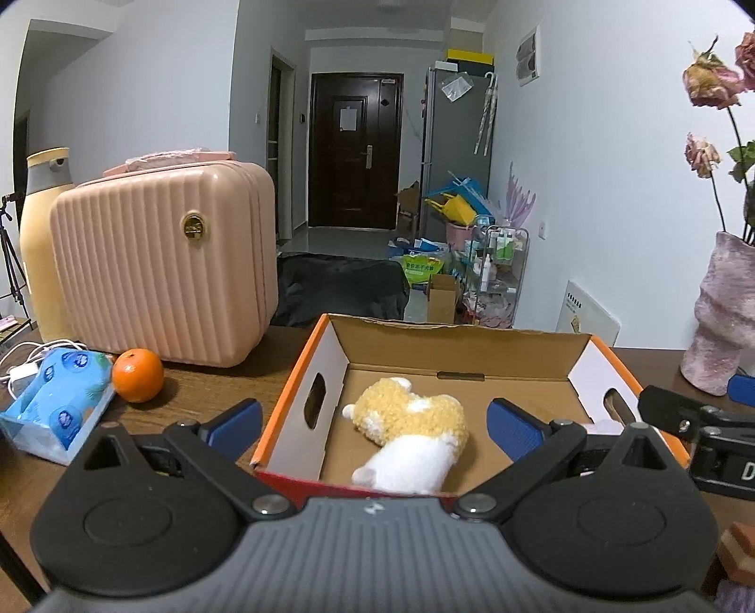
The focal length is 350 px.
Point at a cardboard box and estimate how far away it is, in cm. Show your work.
Location: (444, 290)
Opposite edges: (428, 297), (458, 300)
Size in the image = sqrt((458 - 428)^2 + (300 - 297)^2) = 30 px
Real size ≈ 17.7 cm
Distance from the camera = focal length * real size / size in the image = 350 * 17.7 / 30 = 206.5 cm
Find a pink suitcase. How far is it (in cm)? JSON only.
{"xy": [166, 256], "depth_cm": 32.0}
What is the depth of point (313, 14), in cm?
283.3
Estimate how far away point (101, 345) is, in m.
0.374
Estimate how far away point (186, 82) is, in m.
1.957
